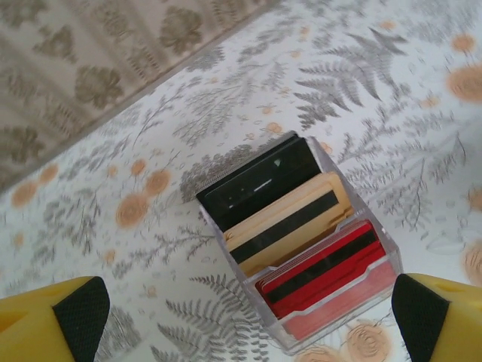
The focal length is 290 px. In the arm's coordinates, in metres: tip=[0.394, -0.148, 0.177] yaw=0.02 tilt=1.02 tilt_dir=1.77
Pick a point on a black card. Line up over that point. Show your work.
Black card: pixel (256, 185)
Going straight down, the gripper lands at: (300, 324)
Offset right in the image ≈ -0.018 m
Offset up in the image ≈ 0.090 m
Image right, in the arm's axes = (cos(yaw), sin(yaw)) = (cos(0.02), sin(0.02)) = (1.000, 0.020)
Image up, in the arm's axes = (-sin(yaw), cos(yaw)) = (-0.020, 1.000)
Move = offset right × image right + offset up × image up = -0.018 × (1.000, 0.020) + 0.090 × (-0.020, 1.000) = (-0.020, 0.090) m
Goal = tip + move = (0.394, -0.148) + (-0.020, 0.090) = (0.374, -0.058) m
Length of the move = √((-0.020)² + 0.090²) = 0.092 m
Already lined up (within 0.02 m)? 0.092 ≥ 0.02, so no
